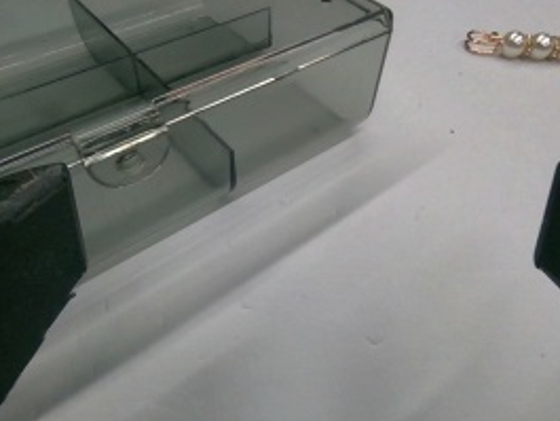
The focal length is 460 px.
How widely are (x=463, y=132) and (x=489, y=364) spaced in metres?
0.095

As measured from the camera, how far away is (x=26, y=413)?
4.49 inches

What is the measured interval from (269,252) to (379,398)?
0.053 meters

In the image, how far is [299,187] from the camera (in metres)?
0.161

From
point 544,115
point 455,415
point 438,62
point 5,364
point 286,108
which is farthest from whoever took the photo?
point 438,62

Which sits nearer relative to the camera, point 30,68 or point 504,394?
point 504,394

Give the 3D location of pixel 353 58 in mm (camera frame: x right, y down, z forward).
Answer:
(23, -47, 141)

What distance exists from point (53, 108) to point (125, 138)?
9.1 cm

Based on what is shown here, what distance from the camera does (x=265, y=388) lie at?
118 millimetres

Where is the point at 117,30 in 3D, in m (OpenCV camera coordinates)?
(-0.075, -0.083, 0.213)

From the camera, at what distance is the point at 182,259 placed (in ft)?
0.467

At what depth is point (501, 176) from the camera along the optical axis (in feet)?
0.545

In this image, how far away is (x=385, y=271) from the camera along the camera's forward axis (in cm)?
14.0

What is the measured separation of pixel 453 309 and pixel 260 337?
56mm

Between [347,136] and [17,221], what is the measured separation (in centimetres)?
13.3

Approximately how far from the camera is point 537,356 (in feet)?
0.406

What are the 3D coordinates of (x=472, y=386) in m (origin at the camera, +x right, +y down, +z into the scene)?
(0.050, 0.046, 0.119)

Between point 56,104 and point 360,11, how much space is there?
11.8 centimetres

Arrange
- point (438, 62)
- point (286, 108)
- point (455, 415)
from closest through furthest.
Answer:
1. point (455, 415)
2. point (286, 108)
3. point (438, 62)

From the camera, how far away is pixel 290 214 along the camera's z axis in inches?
6.04

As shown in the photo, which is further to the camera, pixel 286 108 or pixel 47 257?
pixel 286 108

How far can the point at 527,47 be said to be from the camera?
213mm
